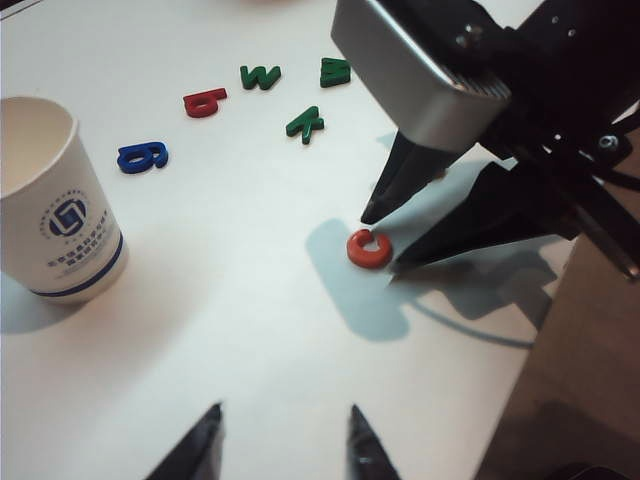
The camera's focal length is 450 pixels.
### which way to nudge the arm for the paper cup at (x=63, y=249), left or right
My answer: left.

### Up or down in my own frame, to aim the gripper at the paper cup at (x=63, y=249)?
Move the gripper down.

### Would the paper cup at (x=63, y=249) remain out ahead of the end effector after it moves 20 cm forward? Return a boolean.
false

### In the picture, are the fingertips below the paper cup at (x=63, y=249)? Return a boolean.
True.

